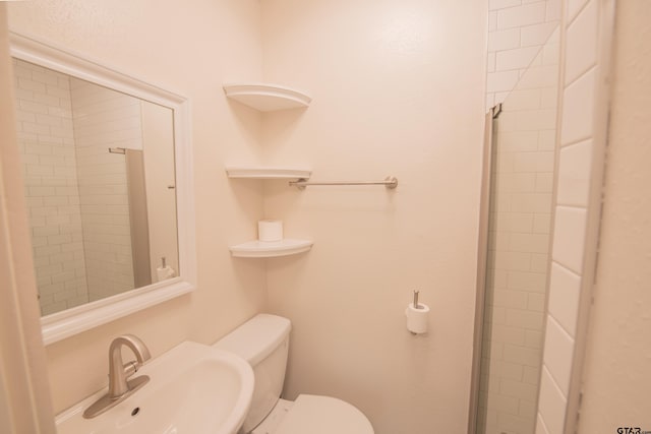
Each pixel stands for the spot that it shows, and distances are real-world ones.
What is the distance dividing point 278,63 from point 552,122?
51.0 inches

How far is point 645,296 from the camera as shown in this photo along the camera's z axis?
0.99ft

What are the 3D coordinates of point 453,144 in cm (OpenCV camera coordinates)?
(57, -32, 118)

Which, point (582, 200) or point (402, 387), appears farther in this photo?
point (402, 387)

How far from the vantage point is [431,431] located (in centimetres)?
130

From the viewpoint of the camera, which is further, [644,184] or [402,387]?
[402,387]

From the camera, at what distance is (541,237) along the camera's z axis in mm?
819

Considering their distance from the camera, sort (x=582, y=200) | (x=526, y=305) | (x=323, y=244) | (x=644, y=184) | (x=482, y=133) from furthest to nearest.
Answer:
(x=323, y=244) > (x=482, y=133) > (x=526, y=305) > (x=582, y=200) > (x=644, y=184)

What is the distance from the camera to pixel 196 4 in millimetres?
1071

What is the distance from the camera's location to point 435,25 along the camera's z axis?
45.7 inches

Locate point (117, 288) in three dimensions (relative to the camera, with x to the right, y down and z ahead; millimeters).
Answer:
(-659, 225, 838)

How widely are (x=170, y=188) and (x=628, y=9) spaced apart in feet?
3.89

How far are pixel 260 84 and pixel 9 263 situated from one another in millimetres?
1160

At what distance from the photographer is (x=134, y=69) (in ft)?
2.85

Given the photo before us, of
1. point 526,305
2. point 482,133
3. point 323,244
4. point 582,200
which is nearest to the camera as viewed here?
point 582,200

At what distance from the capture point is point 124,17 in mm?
824

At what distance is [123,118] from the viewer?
861mm

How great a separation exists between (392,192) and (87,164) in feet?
3.75

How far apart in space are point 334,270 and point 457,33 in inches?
48.4

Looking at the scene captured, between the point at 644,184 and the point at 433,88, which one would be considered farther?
the point at 433,88

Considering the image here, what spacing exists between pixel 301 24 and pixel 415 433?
2.16m

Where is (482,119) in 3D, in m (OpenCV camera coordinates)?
(0.68, -0.42, 1.14)

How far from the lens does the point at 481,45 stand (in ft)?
3.67
